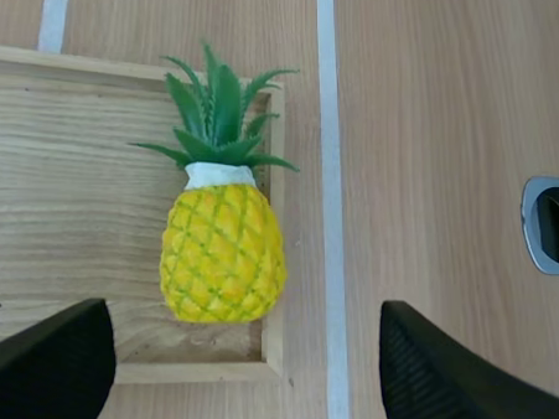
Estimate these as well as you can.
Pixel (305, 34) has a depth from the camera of 30.9 cm.
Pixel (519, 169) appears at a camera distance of 32.7 cm.
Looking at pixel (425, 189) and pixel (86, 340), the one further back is pixel (425, 189).
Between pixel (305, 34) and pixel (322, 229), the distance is 12.9 cm.
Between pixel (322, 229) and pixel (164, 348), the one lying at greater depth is pixel (322, 229).
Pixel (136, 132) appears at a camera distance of 26.2 cm.
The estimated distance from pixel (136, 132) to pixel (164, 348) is 11.5 cm.
